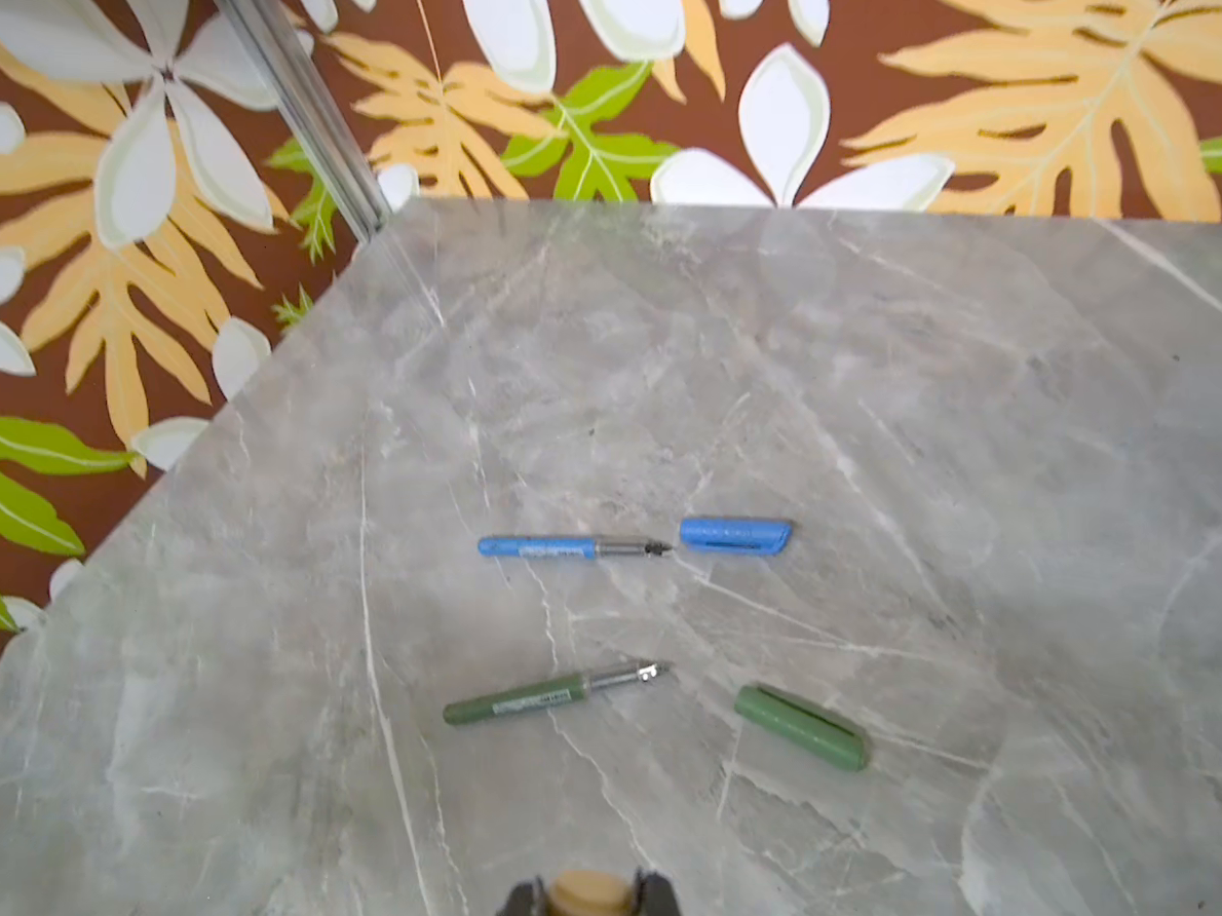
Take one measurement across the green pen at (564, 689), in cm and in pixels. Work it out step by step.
True size ≈ 12.2 cm
Opposite edges: (443, 719), (665, 665)
Apparent size = √((665 − 443)² + (719 − 665)²) = 228 px
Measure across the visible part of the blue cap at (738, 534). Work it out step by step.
True size ≈ 5.7 cm
Opposite edges: (679, 531), (788, 538)
Apparent size = √((788 − 679)² + (538 − 531)²) = 109 px
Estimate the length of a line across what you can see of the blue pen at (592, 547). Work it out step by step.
True size ≈ 12.0 cm
Opposite edges: (478, 546), (671, 549)
Apparent size = √((671 − 478)² + (549 − 546)²) = 193 px
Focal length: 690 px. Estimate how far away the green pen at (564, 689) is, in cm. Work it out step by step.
Distance from the camera = focal length × true size / apparent size = 690 × 12.2 / 228 = 36.9 cm
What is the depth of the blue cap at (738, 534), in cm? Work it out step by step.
Distance from the camera = focal length × true size / apparent size = 690 × 5.7 / 109 = 36.1 cm
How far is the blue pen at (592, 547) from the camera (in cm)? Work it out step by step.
Distance from the camera = focal length × true size / apparent size = 690 × 12.0 / 193 = 42.9 cm
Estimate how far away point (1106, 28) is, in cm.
35.4
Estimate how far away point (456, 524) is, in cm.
45.7
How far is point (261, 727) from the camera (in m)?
0.421
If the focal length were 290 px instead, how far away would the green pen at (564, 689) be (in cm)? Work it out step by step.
Distance from the camera = focal length × true size / apparent size = 290 × 12.2 / 228 = 15.5 cm
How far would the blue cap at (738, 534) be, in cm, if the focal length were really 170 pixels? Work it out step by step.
Distance from the camera = focal length × true size / apparent size = 170 × 5.7 / 109 = 8.9 cm
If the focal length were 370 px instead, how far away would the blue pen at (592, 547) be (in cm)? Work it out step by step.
Distance from the camera = focal length × true size / apparent size = 370 × 12.0 / 193 = 23.0 cm
